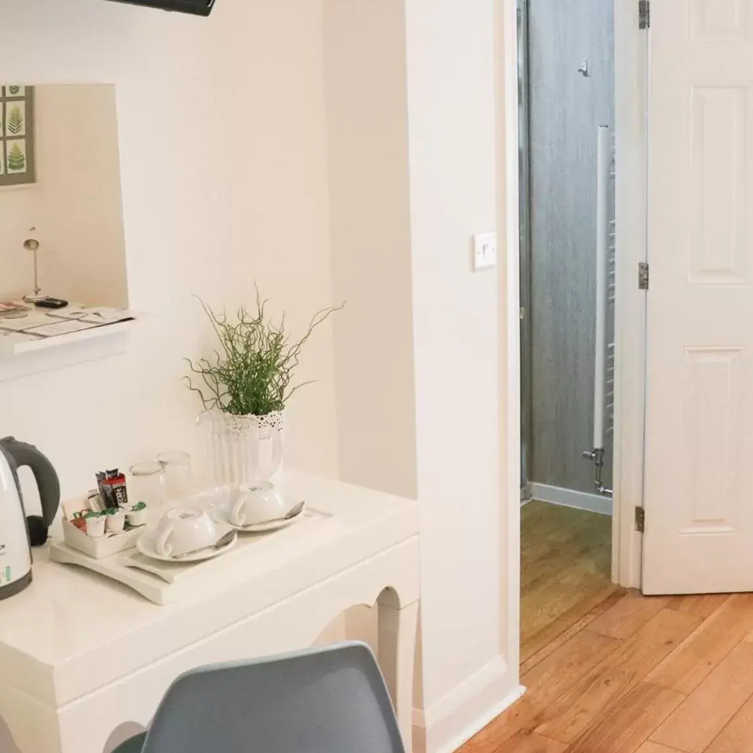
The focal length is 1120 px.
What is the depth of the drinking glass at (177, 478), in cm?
221.7
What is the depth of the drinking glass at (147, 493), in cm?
209.4
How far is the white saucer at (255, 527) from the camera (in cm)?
205.7
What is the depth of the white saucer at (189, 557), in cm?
191.2
